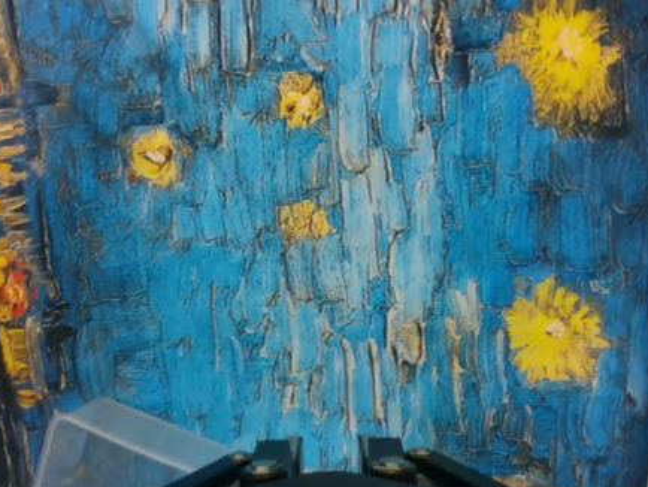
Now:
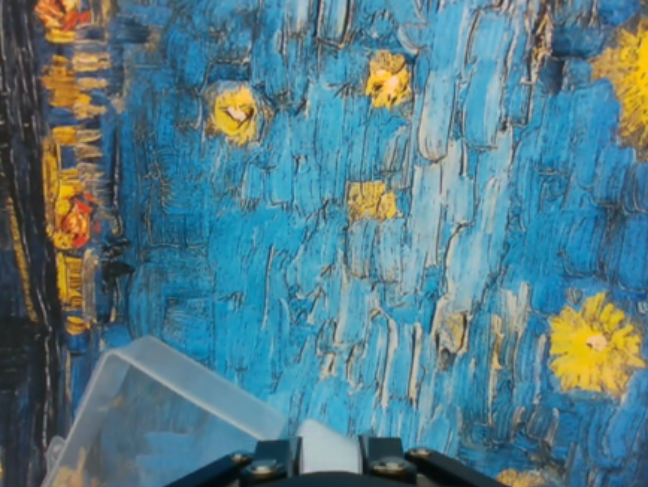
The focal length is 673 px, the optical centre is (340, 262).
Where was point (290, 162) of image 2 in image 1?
[217, 196]
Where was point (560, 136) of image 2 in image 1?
[478, 128]
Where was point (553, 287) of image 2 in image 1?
[500, 280]
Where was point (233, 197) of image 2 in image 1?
[166, 241]
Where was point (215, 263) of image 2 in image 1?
[158, 311]
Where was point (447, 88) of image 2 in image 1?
[358, 99]
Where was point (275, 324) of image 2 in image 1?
[229, 364]
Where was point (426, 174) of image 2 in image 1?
[353, 186]
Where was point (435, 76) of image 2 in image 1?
[345, 89]
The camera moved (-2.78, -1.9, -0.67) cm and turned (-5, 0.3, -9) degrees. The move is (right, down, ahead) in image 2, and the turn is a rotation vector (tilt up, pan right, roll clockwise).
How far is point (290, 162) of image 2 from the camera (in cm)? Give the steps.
Same point in image 1: (217, 196)
Lens distortion: small
Without the rotation = (217, 196) rotated by (5, -0.3, 9) degrees = (228, 117)
Parallax in x = 228 - 290 = -62 px
Pixels from centre = 228 - 340 = -112 px
Depth = (focal length * move right - pixels from centre * move ahead) / parallax = (673 * (-2.78) - (-112) * (-0.67)) / (-62) = (-1870.94 - 75.04) / (-62) = -1945.98 / (-62) = 31.4 cm
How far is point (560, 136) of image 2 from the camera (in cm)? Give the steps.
Same point in image 1: (478, 128)
Lens distortion: small
Without the rotation = (478, 128) rotated by (5, -0.3, 9) degrees = (501, 90)
Parallax in x = 501 - 560 = -59 px
Pixels from centre = 501 - 340 = 161 px
Depth = (focal length * move right - pixels from centre * move ahead) / parallax = (673 * (-2.78) - 161 * (-0.67)) / (-59) = (-1870.94 - (-107.87)) / (-59) = -1763.07 / (-59) = 29.9 cm
